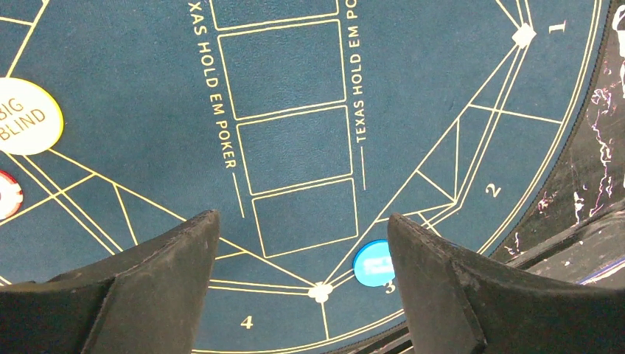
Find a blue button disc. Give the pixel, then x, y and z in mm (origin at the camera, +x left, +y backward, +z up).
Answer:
[374, 263], at (-66, -309, -81)

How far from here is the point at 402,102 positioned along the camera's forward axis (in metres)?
0.264

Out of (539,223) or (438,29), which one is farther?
(539,223)

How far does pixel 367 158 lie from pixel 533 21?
0.591 feet

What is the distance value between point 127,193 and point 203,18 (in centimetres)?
14.0

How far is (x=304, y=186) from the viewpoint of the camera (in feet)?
0.892

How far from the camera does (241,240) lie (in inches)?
10.90

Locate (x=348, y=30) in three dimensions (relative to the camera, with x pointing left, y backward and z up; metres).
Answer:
(-0.031, -0.236, 0.111)

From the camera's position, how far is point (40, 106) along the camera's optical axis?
207 millimetres

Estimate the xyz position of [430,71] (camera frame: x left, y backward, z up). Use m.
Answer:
(-0.102, -0.260, 0.089)

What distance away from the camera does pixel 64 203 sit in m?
0.236

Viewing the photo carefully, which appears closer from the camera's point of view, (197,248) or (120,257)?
(120,257)

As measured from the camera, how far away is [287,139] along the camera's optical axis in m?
0.255

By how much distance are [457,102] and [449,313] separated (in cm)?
23.5

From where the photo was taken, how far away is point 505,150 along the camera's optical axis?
30.3 cm

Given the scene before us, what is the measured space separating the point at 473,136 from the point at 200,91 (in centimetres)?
23.8

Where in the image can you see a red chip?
[6, 195]

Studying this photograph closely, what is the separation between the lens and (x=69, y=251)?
24.8 centimetres

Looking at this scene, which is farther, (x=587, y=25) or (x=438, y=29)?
(x=587, y=25)
